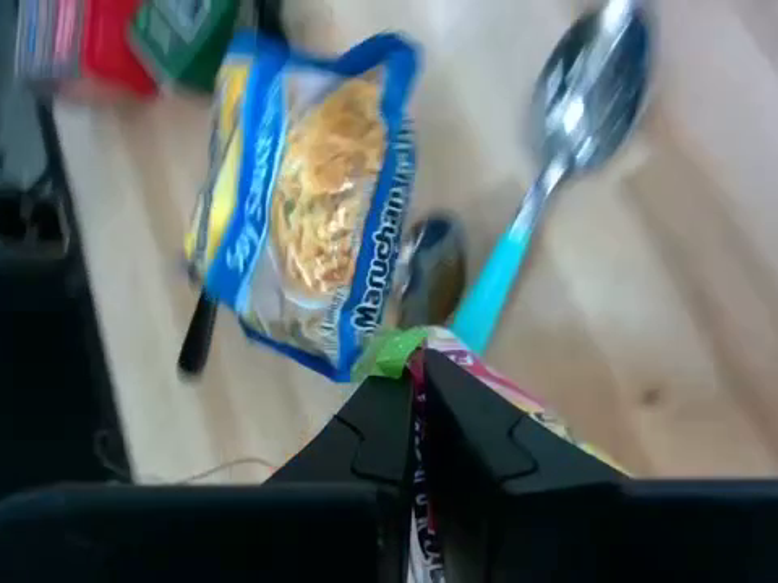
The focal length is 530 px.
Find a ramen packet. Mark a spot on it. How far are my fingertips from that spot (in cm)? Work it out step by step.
Where the fingertips would meet: pixel (424, 378), depth ≈ 10.9 cm
Ramen packet: pixel (299, 221), depth ≈ 19.6 cm
Ahead = object depth - fingertip depth = 19.6 - 10.9 = 8.7 cm
Right of the fingertips ≈ -3.8 cm
Down from the fingertips ≈ -4.3 cm
Distance = sqrt(ahead^2 + right^2 + down^2) = sqrt(8.7^2 + (-3.8)^2 + (-4.3)^2) = 10.4 cm
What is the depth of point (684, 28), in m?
0.18
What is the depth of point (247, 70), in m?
0.21
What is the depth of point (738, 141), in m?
0.17
